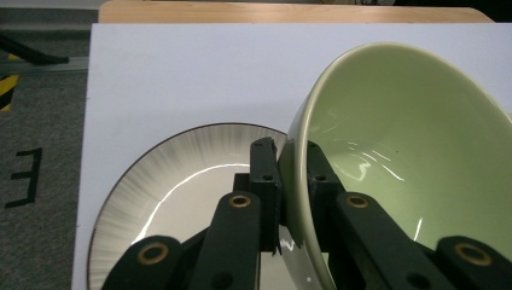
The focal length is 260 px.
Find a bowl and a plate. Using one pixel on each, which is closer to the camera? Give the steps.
Bowl: pixel (409, 128), depth ≈ 12.5 cm
Plate: pixel (169, 190), depth ≈ 20.1 cm
Depths: 12.5 < 20.1
Closer: bowl
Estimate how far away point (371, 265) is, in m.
0.05
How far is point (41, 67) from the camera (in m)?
1.02
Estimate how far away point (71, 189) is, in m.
0.78
